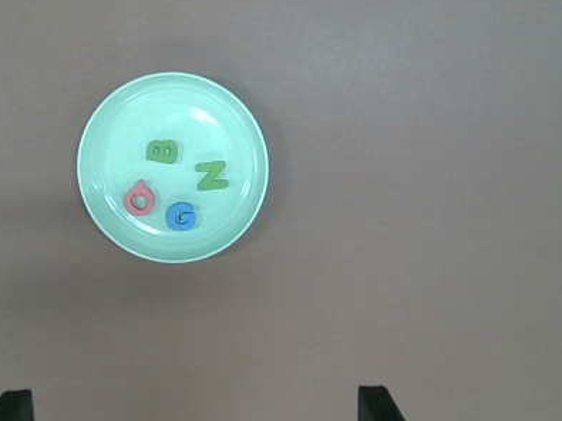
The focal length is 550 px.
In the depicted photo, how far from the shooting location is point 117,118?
0.57m

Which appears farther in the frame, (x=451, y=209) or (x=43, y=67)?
(x=451, y=209)

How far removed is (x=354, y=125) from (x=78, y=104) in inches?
11.60

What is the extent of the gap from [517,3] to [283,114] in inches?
10.43

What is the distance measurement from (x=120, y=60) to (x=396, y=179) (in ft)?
1.05

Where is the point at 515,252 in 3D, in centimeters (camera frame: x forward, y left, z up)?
(62.8, -25.6, -4.6)

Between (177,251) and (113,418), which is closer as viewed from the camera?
(177,251)

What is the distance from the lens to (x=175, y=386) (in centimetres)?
62.8

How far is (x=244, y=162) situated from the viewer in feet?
1.92

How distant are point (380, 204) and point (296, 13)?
0.724ft

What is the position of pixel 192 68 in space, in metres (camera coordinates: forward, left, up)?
(0.570, 0.093, 0.149)

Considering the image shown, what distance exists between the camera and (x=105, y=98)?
1.866 feet

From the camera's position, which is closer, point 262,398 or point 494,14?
point 494,14

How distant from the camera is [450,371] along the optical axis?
647 millimetres

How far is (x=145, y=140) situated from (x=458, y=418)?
0.48 metres

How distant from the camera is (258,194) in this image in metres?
0.57

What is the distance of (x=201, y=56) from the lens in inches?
22.39

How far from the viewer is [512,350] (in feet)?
2.12

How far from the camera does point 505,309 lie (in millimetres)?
639

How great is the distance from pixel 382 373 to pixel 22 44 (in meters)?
0.54

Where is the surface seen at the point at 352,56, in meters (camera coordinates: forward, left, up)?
(0.579, -0.073, 0.162)
